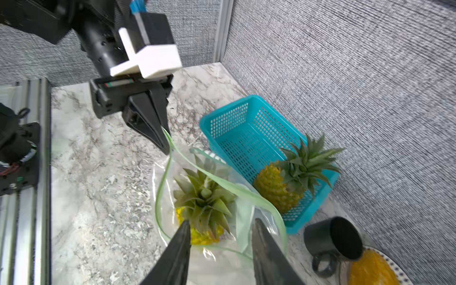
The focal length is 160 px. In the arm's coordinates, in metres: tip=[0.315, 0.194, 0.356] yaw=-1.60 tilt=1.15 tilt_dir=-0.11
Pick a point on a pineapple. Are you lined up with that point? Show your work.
Pineapple: at (203, 203)
Where the gripper would land if it went straight down: (192, 263)
Error right in the image ≈ -0.004 m
Error up in the image ≈ 0.057 m
Image right, in the arm's axes = (cos(yaw), sin(yaw)) = (cos(-1.60), sin(-1.60)) = (-0.029, -1.000)
Image up, in the arm's axes = (-sin(yaw), cos(yaw)) = (1.000, -0.029)
Move = error right * image right + error up * image up = -0.004 * (-0.029, -1.000) + 0.057 * (1.000, -0.029) = (0.057, 0.002) m
Target = tip + move = (0.315, 0.194) + (0.057, 0.002) = (0.372, 0.196) m
Length of the move = sqrt(0.057^2 + 0.002^2) = 0.057 m
Lined up (within 0.02 m)? 0.057 >= 0.02, so no
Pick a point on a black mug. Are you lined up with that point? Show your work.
Black mug: at (323, 239)
Where the gripper would land if it went straight down: (192, 263)
Error right in the image ≈ 0.291 m
Error up in the image ≈ 0.044 m
Image right, in the arm's axes = (cos(yaw), sin(yaw)) = (cos(-1.60), sin(-1.60)) = (-0.029, -1.000)
Image up, in the arm's axes = (-sin(yaw), cos(yaw)) = (1.000, -0.029)
Move = error right * image right + error up * image up = 0.291 * (-0.029, -1.000) + 0.044 * (1.000, -0.029) = (0.036, -0.292) m
Target = tip + move = (0.315, 0.194) + (0.036, -0.292) = (0.351, -0.098) m
Length of the move = sqrt(0.036^2 + (-0.292)^2) = 0.294 m
Lined up (within 0.02 m)? 0.294 >= 0.02, so no
